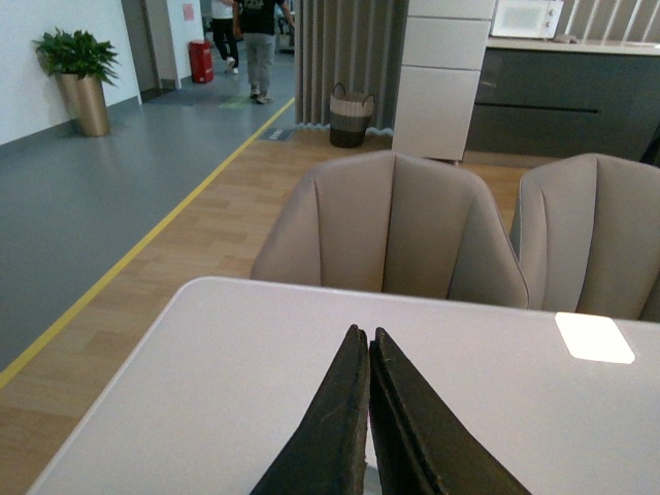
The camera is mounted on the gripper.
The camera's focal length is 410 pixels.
Give the depth of the point at (401, 251) relative to the camera. No need to be exact. About 79 cm from the camera.
From the camera's point of view, is the point at (573, 453) or the point at (190, 319) farther away? The point at (190, 319) is the more distant one.
How much is the distance from the point at (480, 480) to the point at (573, 453)? No need to be exact. They're about 51 cm apart.
Which lies at a shorter distance from the camera: the point at (97, 443) or the point at (572, 210)? Pretty sure it's the point at (97, 443).
